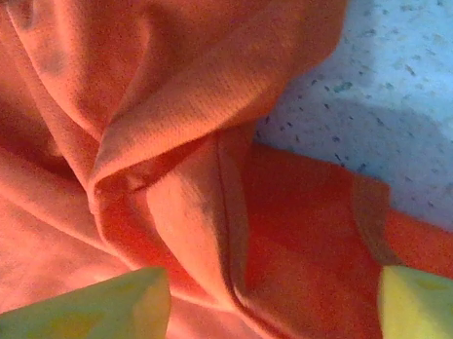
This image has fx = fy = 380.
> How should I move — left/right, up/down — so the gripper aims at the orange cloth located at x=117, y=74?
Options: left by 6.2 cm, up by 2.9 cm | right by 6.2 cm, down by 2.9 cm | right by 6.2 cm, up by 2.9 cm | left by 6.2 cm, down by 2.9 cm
left by 6.2 cm, up by 2.9 cm
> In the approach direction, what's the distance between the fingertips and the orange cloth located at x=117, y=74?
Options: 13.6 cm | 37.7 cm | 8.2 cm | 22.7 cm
8.2 cm
